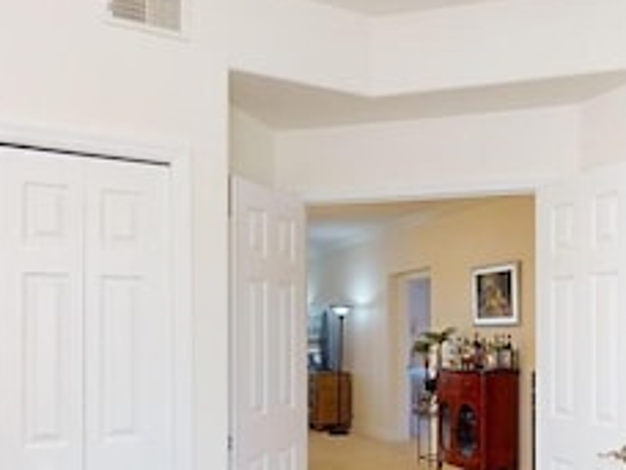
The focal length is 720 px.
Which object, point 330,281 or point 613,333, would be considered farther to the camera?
point 330,281

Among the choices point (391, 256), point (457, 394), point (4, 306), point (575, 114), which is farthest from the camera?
point (391, 256)

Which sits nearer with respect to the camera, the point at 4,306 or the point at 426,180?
the point at 4,306

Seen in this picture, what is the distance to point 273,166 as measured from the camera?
3.62m

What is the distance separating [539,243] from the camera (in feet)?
9.80

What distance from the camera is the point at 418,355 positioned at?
7432mm

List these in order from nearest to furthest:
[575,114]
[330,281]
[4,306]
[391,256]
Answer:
[4,306]
[575,114]
[391,256]
[330,281]

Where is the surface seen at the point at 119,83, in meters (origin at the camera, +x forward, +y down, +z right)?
(2.72, -0.50, -0.64)

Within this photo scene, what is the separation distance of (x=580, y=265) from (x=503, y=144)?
0.73m

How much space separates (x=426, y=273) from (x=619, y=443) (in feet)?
16.6

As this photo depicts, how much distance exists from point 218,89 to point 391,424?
241 inches

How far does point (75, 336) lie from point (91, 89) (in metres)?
0.85

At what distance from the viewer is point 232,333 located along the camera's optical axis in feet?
9.39

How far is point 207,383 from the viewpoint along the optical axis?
2688 millimetres

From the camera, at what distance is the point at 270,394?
316 cm

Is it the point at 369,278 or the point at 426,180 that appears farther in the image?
the point at 369,278

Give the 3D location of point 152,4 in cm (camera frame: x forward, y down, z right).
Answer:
(279, -80, -54)

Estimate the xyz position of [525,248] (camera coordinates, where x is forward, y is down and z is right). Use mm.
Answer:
(5846, 122, 1807)

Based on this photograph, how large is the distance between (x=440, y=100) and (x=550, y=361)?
1212mm

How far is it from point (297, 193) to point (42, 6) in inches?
49.9

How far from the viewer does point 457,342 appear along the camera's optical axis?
6476 millimetres

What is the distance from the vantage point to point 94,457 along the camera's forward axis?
100 inches

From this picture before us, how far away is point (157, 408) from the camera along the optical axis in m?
2.65
